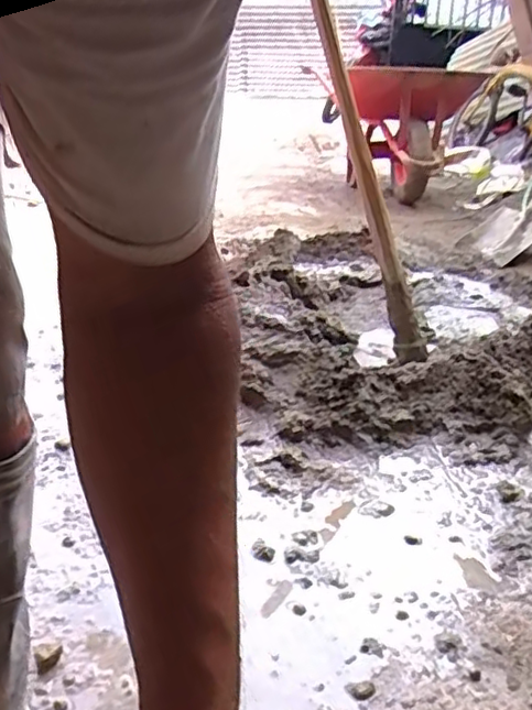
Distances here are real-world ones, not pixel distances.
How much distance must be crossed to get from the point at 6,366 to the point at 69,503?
23.25 inches

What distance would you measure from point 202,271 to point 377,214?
1008 mm

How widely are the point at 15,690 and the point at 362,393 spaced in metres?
0.792

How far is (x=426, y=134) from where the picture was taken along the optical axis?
2765mm

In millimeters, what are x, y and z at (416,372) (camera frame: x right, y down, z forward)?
(283, 33, 1281)

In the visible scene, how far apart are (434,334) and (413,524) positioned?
0.656 metres

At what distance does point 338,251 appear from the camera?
1.951 meters

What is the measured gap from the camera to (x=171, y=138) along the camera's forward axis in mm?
291

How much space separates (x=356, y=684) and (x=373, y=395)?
59.1 centimetres

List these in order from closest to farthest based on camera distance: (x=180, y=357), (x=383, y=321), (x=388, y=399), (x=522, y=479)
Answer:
1. (x=180, y=357)
2. (x=522, y=479)
3. (x=388, y=399)
4. (x=383, y=321)

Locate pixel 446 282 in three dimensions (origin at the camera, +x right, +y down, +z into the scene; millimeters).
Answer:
(480, -193, 1816)

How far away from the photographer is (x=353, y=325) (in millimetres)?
1733

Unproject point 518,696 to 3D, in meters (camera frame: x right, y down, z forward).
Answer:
(0.277, 0.374, 0.750)

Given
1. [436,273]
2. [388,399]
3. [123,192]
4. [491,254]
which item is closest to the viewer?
[123,192]

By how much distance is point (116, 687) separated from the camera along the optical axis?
0.730 metres

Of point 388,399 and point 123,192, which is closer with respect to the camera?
point 123,192

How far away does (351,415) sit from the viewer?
1220 millimetres

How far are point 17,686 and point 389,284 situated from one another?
963 mm

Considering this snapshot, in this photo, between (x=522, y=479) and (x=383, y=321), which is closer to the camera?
(x=522, y=479)

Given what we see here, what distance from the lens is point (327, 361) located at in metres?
1.302

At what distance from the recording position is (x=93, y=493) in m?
0.379

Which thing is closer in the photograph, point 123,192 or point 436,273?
point 123,192

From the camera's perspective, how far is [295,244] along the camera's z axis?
1951mm
